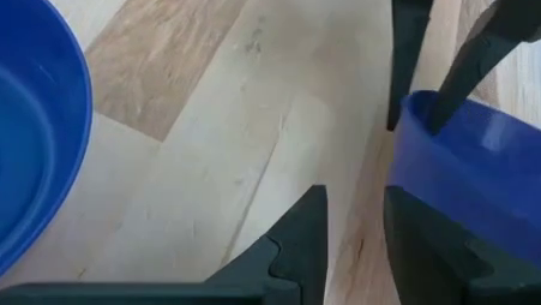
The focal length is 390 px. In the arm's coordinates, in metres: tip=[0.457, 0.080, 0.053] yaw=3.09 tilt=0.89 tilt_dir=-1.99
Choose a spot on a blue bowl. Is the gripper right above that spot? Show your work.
Blue bowl: at (11, 79)
Going straight down, the gripper lands at: (280, 235)
Offset right in the image ≈ -0.106 m
Offset up in the image ≈ 0.046 m
Image right, in the arm's axes = (cos(yaw), sin(yaw)) = (cos(3.09), sin(3.09)) = (-0.999, 0.052)
Image up, in the arm's axes = (-sin(yaw), cos(yaw)) = (-0.052, -0.999)
Move = offset right × image right + offset up × image up = -0.106 × (-0.999, 0.052) + 0.046 × (-0.052, -0.999) = (0.104, -0.051) m
Goal = tip + move = (0.457, 0.080) + (0.104, -0.051) = (0.561, 0.029) m
Distance to move = √(0.104² + (-0.051)²) = 0.116 m
Lined up (within 0.02 m)? 0.116 ≥ 0.02, so no
